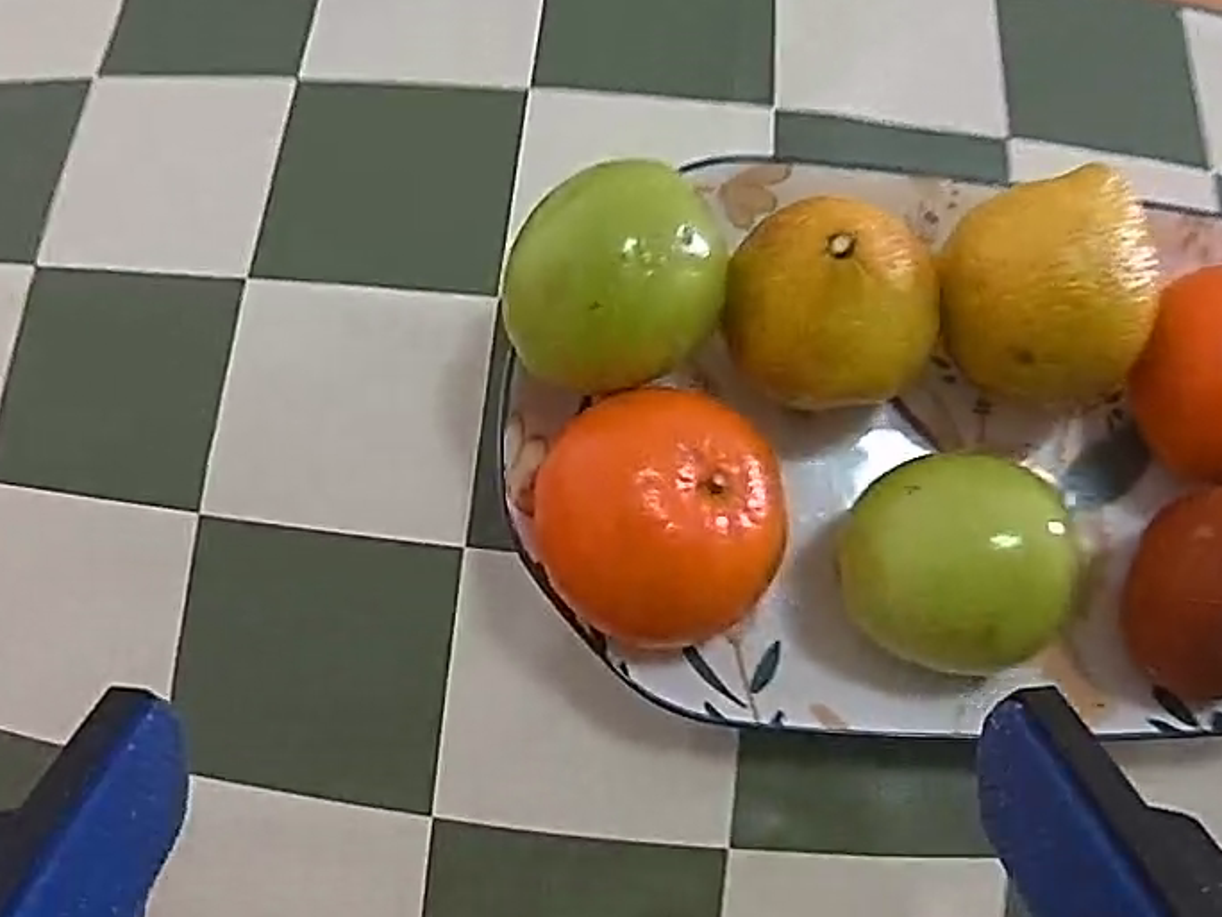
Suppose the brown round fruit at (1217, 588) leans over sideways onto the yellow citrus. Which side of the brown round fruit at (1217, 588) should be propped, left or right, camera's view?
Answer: left
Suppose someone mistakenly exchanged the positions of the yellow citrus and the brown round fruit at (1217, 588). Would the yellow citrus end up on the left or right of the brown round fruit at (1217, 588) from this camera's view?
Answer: right
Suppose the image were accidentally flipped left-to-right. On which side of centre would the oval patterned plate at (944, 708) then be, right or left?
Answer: left
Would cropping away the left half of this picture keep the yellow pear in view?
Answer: yes
